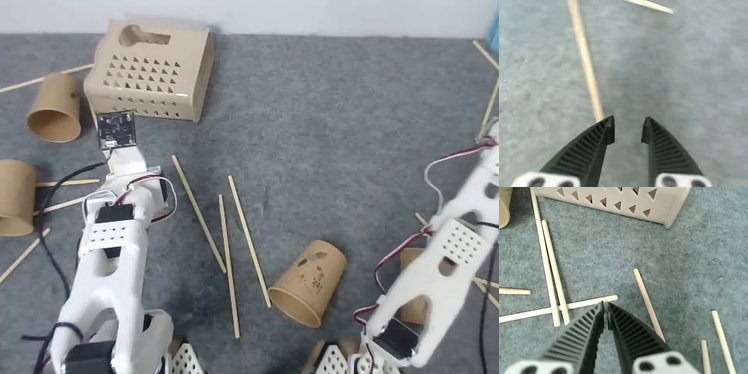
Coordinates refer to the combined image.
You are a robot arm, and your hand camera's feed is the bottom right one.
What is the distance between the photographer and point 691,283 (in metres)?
0.192

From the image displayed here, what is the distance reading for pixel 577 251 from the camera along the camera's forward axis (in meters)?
0.197

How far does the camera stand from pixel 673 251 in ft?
0.658

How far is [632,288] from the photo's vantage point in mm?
187

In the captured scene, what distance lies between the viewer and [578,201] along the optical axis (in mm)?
205

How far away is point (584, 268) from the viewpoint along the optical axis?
192mm

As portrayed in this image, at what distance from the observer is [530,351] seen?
16.7 cm

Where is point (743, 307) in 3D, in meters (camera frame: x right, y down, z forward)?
(0.128, 0.028, 0.186)

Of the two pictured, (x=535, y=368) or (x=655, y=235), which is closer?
(x=535, y=368)

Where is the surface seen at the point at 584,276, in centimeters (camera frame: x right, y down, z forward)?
(-4.1, -0.5, 18.9)

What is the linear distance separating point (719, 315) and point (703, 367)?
54 mm

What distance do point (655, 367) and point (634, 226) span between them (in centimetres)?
16.9

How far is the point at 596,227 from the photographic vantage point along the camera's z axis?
20.6 centimetres

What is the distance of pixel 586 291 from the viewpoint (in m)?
0.185

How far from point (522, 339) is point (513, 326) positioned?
0.015 m

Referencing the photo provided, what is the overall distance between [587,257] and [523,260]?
0.225 ft

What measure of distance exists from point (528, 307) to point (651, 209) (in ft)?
0.534

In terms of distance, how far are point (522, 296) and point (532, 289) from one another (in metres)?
0.011

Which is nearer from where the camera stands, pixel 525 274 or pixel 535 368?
pixel 535 368

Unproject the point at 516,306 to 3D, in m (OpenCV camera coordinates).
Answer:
(-0.107, 0.025, 0.178)
